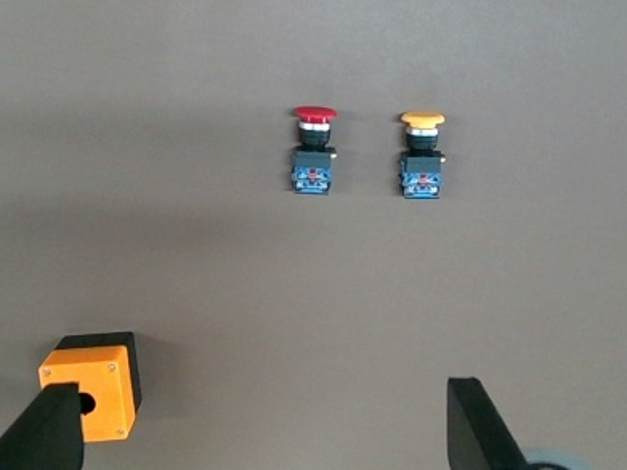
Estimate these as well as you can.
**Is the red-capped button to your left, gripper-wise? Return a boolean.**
False

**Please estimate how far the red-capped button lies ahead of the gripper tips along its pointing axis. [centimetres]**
40.0

